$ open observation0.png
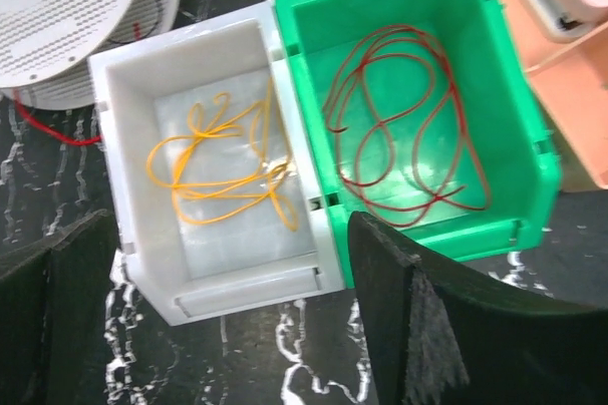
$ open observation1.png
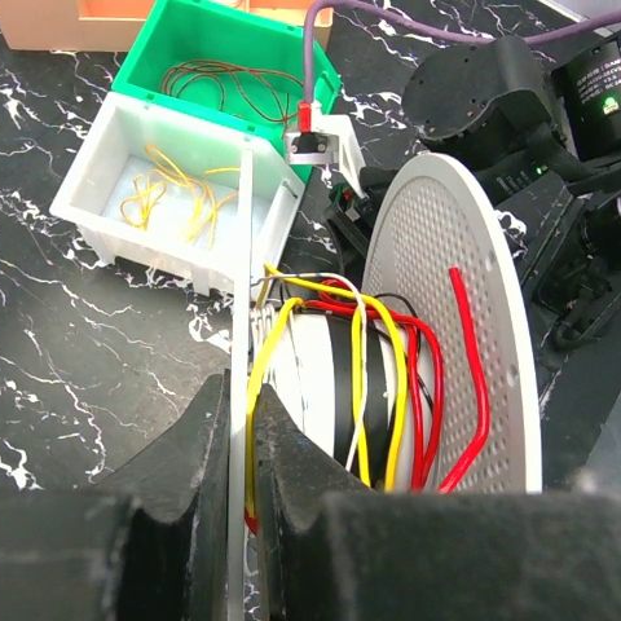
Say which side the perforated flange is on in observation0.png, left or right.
left
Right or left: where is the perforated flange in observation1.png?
right
